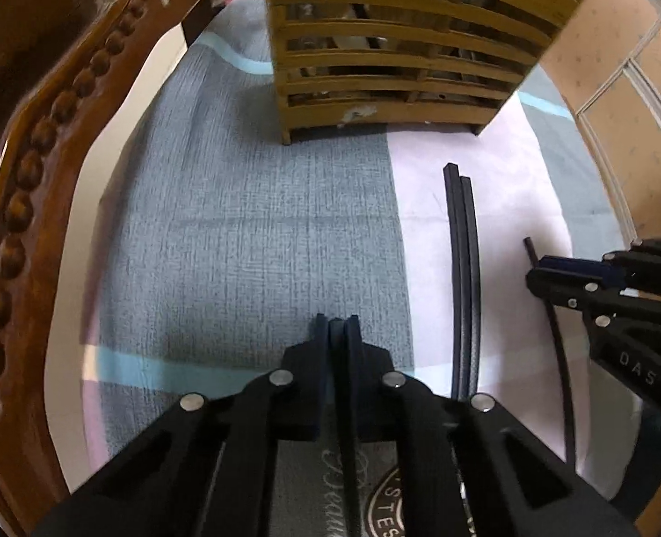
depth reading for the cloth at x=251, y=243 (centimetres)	14.1
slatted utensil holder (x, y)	x=401, y=47
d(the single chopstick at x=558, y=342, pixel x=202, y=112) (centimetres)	26.6
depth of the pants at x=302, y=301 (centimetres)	Pants not found.
